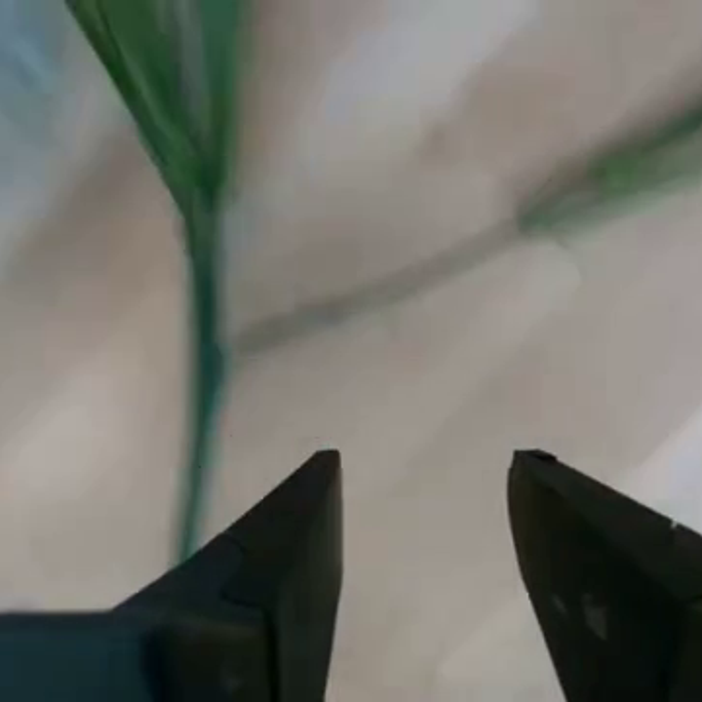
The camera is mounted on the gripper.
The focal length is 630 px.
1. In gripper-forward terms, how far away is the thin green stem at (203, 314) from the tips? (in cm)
3.6 centimeters
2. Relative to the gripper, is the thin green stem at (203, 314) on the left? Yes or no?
yes
